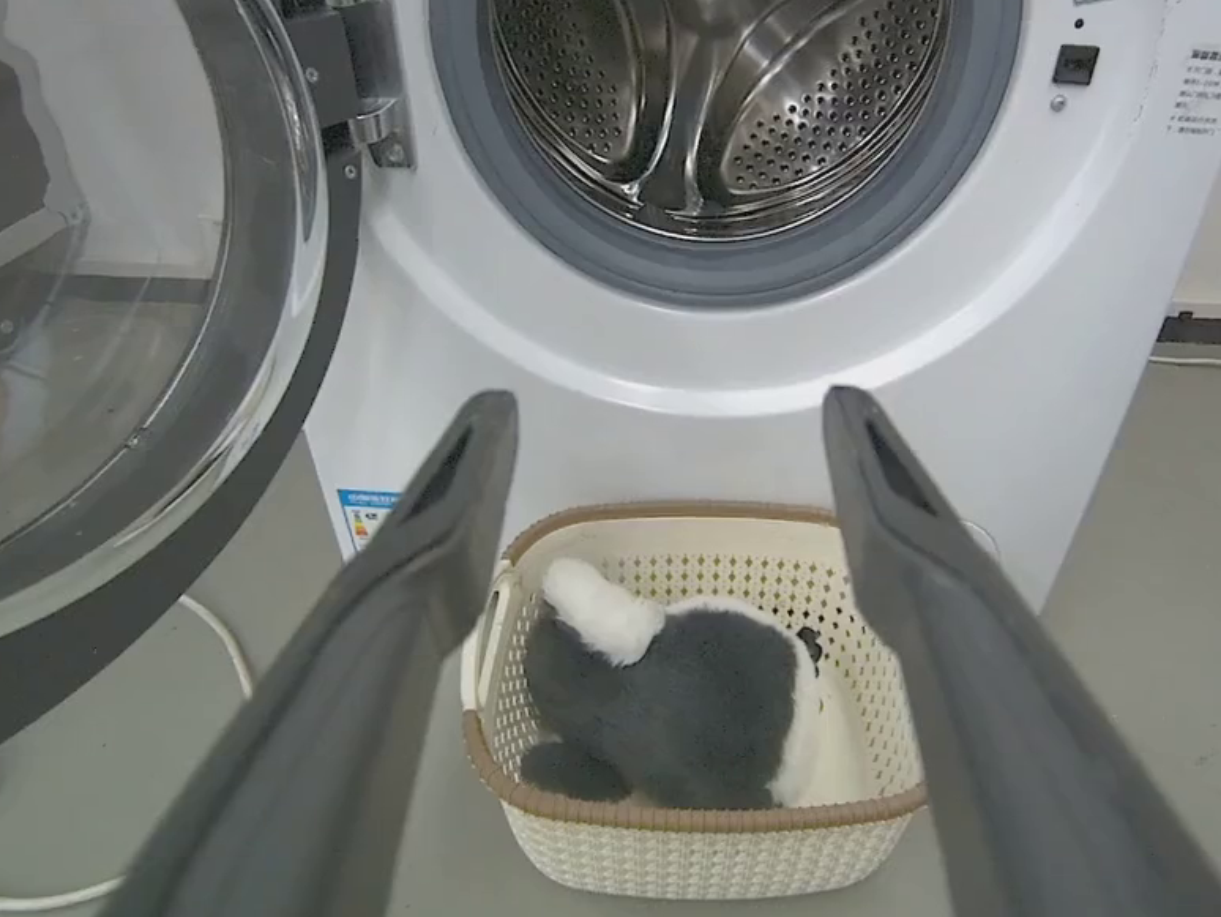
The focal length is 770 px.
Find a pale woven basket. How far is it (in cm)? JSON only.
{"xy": [754, 554], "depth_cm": 60.9}
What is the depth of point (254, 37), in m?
0.279
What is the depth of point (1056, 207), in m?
0.482
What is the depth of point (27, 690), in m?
0.328
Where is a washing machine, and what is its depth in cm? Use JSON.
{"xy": [243, 136], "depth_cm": 30.6}
